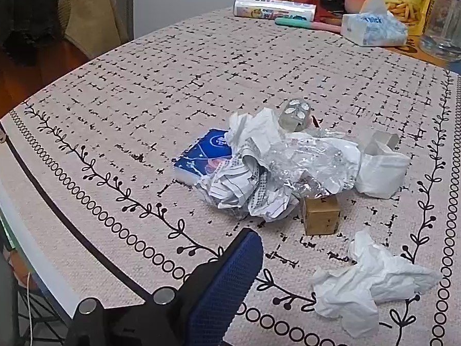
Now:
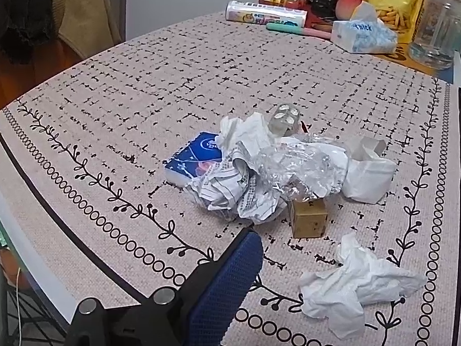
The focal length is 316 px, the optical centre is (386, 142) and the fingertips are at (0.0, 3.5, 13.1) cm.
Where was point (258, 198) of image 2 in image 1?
[269, 195]
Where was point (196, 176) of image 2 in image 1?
[205, 173]
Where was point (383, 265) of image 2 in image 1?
[398, 262]
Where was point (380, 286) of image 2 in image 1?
[395, 284]
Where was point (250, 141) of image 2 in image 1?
[260, 137]
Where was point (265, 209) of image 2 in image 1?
[276, 206]
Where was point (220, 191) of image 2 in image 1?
[230, 188]
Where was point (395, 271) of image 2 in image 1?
[409, 268]
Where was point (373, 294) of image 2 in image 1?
[388, 292]
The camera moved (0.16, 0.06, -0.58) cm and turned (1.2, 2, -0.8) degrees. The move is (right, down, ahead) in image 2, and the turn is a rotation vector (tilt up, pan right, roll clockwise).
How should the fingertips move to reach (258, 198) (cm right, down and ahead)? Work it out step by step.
Same point in image 1: (269, 195)
Lens distortion: too large to triangulate
Depth by eye ≈ 22.2 cm
Right of the camera ≈ -9.6 cm
Down from the camera ≈ 4.3 cm
Offset = (right, down, depth) - fingertips = (-9.6, 4.3, 22.2) - (0.0, 3.5, 13.1) = (-9.6, 0.8, 9.1) cm
Would the fingertips close on that exact spot? no
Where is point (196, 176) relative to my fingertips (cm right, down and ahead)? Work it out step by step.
Same point in image 1: (205, 173)
Lens distortion: too large to triangulate
Depth by eye ≈ 24.0 cm
Right of the camera ≈ -16.7 cm
Down from the camera ≈ 3.0 cm
Offset = (right, down, depth) - fingertips = (-16.7, 3.0, 24.0) - (0.0, 3.5, 13.1) = (-16.7, -0.5, 10.9) cm
Would the fingertips close on that exact spot? no
